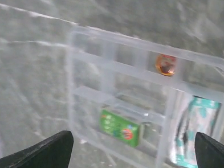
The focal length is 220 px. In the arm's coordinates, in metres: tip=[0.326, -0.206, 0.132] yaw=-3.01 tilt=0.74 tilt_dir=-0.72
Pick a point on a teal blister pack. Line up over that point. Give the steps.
Teal blister pack: pixel (195, 126)
Where the gripper would land: (197, 99)
Error right in the picture ≈ 0.001 m
Error up in the picture ≈ -0.029 m
Picture right, in the arm's axes = (cos(yaw), sin(yaw)) = (cos(-3.01), sin(-3.01)) = (-0.991, -0.131)
Picture up, in the arm's axes = (-sin(yaw), cos(yaw)) = (0.131, -0.991)
Move = error right · picture right + error up · picture up = 0.001 · (-0.991, -0.131) + (-0.029) · (0.131, -0.991) = (-0.005, 0.029) m
New position = tip + move = (0.326, -0.206) + (-0.005, 0.029) = (0.321, -0.177) m
Length of the move = √((-0.005)² + 0.029²) = 0.029 m
Lined up already (within 0.02 m)? 0.029 ≥ 0.02, so no
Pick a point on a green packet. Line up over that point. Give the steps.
Green packet: pixel (121, 127)
Where the gripper would land: (197, 99)
Error right in the picture ≈ -0.089 m
Error up in the picture ≈ -0.046 m
Picture right, in the arm's axes = (cos(yaw), sin(yaw)) = (cos(-3.01), sin(-3.01)) = (-0.991, -0.131)
Picture up, in the arm's axes = (-sin(yaw), cos(yaw)) = (0.131, -0.991)
Move = error right · picture right + error up · picture up = -0.089 · (-0.991, -0.131) + (-0.046) · (0.131, -0.991) = (0.082, 0.057) m
New position = tip + move = (0.326, -0.206) + (0.082, 0.057) = (0.408, -0.149) m
Length of the move = √(0.082² + 0.057²) = 0.100 m
Lined up already (within 0.02 m)? 0.100 ≥ 0.02, so no
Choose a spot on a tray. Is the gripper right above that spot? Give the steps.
Tray: pixel (91, 47)
Where the gripper would land: (197, 99)
Error right in the picture ≈ -0.148 m
Error up in the picture ≈ 0.050 m
Picture right, in the arm's axes = (cos(yaw), sin(yaw)) = (cos(-3.01), sin(-3.01)) = (-0.991, -0.131)
Picture up, in the arm's axes = (-sin(yaw), cos(yaw)) = (0.131, -0.991)
Move = error right · picture right + error up · picture up = -0.148 · (-0.991, -0.131) + 0.050 · (0.131, -0.991) = (0.153, -0.030) m
New position = tip + move = (0.326, -0.206) + (0.153, -0.030) = (0.479, -0.236) m
Length of the move = √(0.153² + (-0.030)²) = 0.156 m
Lined up (within 0.02 m)? 0.156 ≥ 0.02, so no
